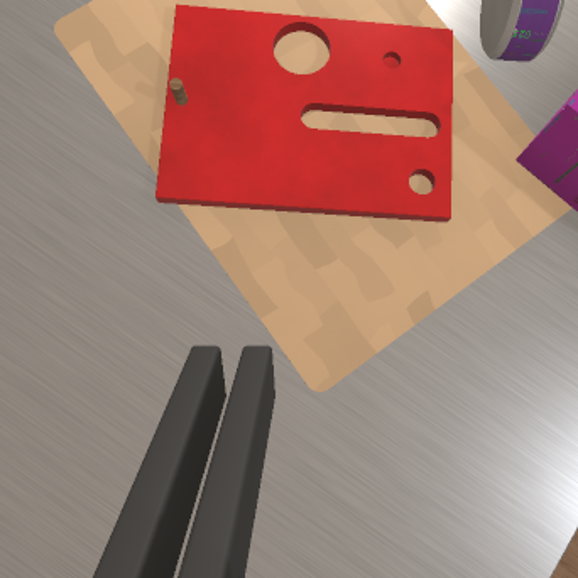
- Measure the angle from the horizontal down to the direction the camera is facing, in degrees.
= 79
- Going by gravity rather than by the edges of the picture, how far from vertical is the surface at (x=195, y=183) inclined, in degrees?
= 90
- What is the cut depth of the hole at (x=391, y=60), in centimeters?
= 0.7
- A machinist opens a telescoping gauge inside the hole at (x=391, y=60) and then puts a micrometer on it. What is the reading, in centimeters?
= 1.4
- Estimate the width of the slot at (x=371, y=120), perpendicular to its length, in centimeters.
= 2.0
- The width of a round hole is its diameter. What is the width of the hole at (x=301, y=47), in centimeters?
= 4.4
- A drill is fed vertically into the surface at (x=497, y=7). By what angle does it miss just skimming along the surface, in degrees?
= 0
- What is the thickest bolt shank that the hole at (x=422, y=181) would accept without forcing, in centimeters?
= 2.0
